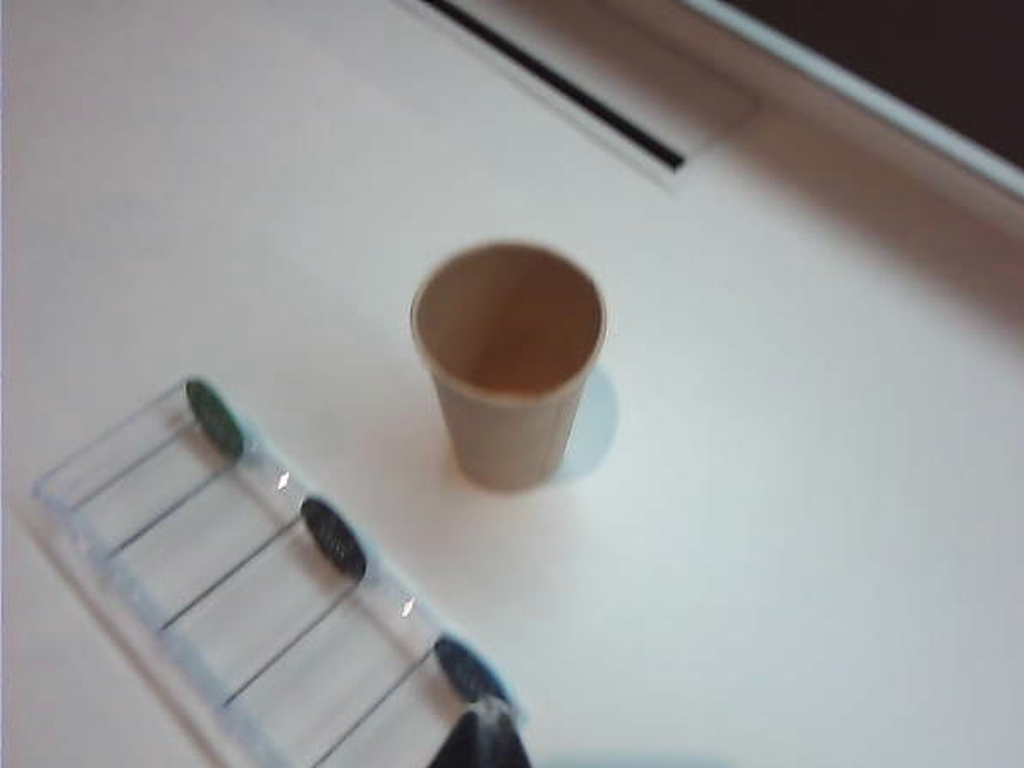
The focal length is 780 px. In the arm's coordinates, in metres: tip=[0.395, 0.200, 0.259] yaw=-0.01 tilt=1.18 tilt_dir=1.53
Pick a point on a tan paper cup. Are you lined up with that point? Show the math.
Tan paper cup: at (509, 322)
Spot straight below the gripper: below the picture
Gap right in the picture ≈ -0.004 m
Gap up in the picture ≈ 0.206 m
Picture right, in the arm's axes = (cos(yaw), sin(yaw)) = (cos(-0.01), sin(-0.01)) = (1.000, -0.010)
Picture up, in the arm's axes = (-sin(yaw), cos(yaw)) = (0.010, 1.000)
Move = gap right × picture right + gap up × picture up = -0.004 × (1.000, -0.010) + 0.206 × (0.010, 1.000) = (-0.002, 0.206) m
Target = tip + move = (0.395, 0.200) + (-0.002, 0.206) = (0.393, 0.406) m
Distance to move = √((-0.002)² + 0.206²) = 0.206 m
Lined up (within 0.02 m)? 0.206 ≥ 0.02, so no
